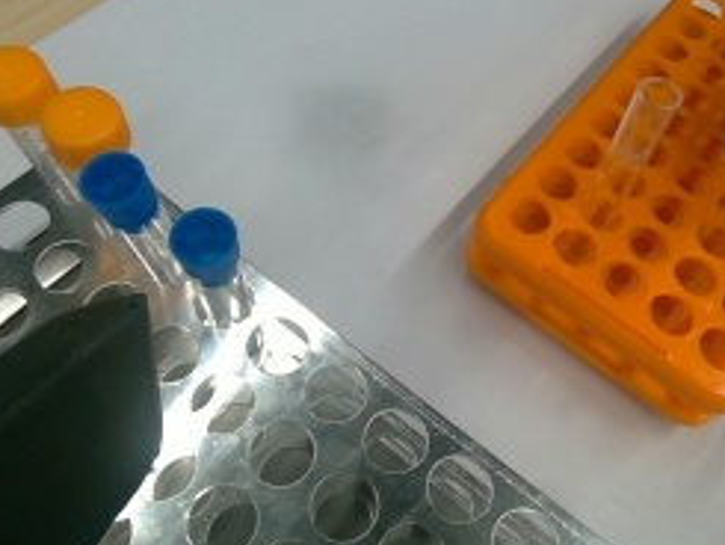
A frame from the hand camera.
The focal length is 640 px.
[INFO] depth reading for pixel column 702, row 214: 0.26 m
[INFO] distance camera to pixel column 516, row 122: 0.35 m
[INFO] true distance pixel column 477, row 37 to pixel column 702, row 214: 0.18 m
[INFO] distance camera to pixel column 477, row 37: 0.38 m
[INFO] depth to pixel column 140, row 116: 0.34 m
[INFO] pixel column 513, row 105 distance from lens: 0.35 m
